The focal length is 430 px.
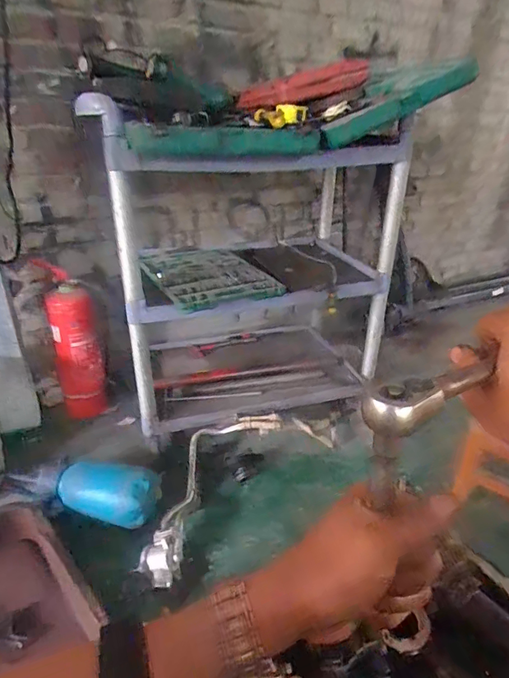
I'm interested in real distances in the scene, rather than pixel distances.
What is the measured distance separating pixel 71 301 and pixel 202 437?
20.31 inches

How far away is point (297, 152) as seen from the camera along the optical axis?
954mm

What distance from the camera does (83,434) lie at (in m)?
1.280

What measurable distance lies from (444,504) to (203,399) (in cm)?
99.2

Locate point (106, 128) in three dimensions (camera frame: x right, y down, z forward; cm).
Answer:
(-27.6, -39.4, 80.7)

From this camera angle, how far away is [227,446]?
1.151 m

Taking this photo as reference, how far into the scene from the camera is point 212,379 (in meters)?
1.233

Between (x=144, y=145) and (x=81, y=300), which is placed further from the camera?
(x=81, y=300)

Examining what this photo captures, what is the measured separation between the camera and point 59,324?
1196mm

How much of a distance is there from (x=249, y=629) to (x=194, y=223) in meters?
1.314

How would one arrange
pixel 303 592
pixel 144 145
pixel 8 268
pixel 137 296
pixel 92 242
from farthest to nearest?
pixel 92 242 > pixel 8 268 > pixel 137 296 > pixel 144 145 > pixel 303 592

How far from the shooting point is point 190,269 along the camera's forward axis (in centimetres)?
116.1

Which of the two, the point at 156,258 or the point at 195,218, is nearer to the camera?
the point at 156,258

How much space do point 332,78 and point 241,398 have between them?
0.838 m

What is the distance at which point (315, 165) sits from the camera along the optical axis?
1031mm

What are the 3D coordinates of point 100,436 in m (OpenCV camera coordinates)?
(-0.457, 0.290, 1.283)

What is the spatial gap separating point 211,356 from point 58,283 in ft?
1.790

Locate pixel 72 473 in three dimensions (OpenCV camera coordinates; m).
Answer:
(-0.421, 0.312, 1.002)

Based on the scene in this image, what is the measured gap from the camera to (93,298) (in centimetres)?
119.0

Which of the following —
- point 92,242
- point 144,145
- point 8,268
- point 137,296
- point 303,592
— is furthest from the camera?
point 92,242

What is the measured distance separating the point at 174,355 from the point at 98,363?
282 millimetres

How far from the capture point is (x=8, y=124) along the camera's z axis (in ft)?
3.030

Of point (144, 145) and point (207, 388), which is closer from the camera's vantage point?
point (144, 145)
